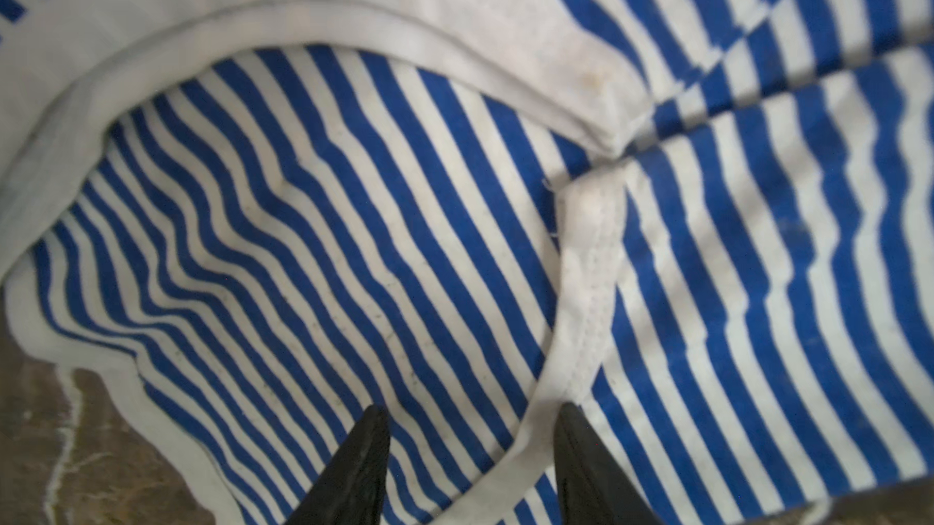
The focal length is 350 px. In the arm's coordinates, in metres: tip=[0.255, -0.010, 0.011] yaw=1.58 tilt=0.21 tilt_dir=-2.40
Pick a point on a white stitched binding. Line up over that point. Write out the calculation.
White stitched binding: at (587, 292)
Where the gripper would land: (472, 413)
Error right in the image ~ 0.027 m
Error up in the image ~ 0.039 m
Image right, in the arm's axes = (cos(yaw), sin(yaw)) = (cos(1.58), sin(1.58)) = (-0.009, 1.000)
Image up, in the arm's axes = (-sin(yaw), cos(yaw)) = (-1.000, -0.009)
Move = error right * image right + error up * image up = 0.027 * (-0.009, 1.000) + 0.039 * (-1.000, -0.009) = (-0.039, 0.027) m
Target = tip + move = (0.255, -0.010) + (-0.039, 0.027) = (0.216, 0.017) m
Distance to move = sqrt((-0.039)**2 + 0.027**2) = 0.047 m
Lined up already (within 0.02 m)? 0.047 >= 0.02, so no
